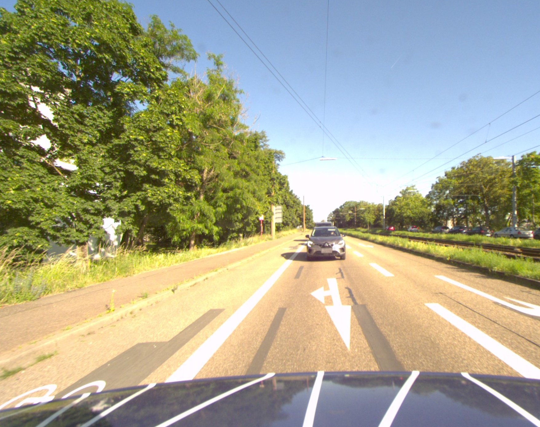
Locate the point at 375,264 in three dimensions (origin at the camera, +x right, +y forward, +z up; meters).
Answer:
(4.57, 11.23, -2.18)

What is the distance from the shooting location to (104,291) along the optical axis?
27.6 ft

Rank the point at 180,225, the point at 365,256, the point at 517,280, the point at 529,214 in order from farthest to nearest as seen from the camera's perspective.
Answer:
the point at 529,214 → the point at 180,225 → the point at 365,256 → the point at 517,280

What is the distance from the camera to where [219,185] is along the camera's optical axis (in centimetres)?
2368

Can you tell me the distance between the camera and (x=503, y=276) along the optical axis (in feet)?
22.1

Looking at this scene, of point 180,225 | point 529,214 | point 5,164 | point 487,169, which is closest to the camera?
point 5,164

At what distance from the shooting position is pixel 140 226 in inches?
693

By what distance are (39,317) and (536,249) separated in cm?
2158

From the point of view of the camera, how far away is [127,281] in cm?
979

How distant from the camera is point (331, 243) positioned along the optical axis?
12478 millimetres

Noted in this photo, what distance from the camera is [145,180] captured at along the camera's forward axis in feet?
42.2

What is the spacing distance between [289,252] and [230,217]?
14.8 feet

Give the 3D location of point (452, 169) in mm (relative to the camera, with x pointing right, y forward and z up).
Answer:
(36665, 50787, 8895)

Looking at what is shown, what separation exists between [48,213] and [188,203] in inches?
208

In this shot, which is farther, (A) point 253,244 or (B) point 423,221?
(B) point 423,221

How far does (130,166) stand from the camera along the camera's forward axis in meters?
11.8

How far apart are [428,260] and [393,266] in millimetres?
2415

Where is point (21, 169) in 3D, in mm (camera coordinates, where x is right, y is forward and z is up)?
(-9631, 13454, 1659)

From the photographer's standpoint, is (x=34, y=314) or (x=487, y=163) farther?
(x=487, y=163)

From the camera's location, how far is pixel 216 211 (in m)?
19.1

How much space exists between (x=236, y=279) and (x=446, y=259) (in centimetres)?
829

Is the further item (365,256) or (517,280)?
(365,256)

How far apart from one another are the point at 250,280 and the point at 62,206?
7.74 metres
